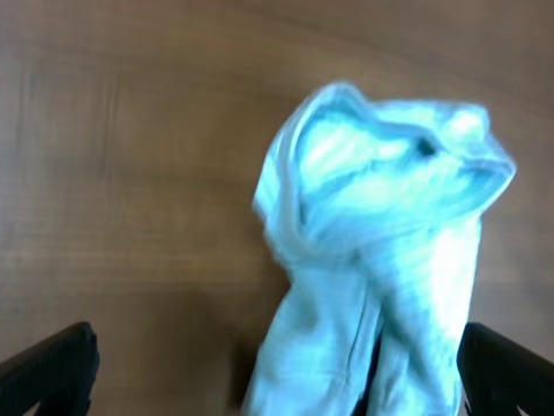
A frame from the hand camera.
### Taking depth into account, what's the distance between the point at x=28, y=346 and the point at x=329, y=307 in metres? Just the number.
0.154

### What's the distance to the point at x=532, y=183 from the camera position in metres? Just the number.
0.317

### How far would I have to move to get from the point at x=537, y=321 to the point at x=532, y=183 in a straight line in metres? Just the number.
0.118

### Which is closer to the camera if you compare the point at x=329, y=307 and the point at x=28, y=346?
point at x=28, y=346

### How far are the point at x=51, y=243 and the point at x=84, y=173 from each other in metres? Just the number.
0.036

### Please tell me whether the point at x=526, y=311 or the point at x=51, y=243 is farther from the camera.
point at x=526, y=311

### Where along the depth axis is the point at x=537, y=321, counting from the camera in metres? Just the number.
0.312

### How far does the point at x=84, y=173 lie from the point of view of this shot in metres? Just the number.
0.182

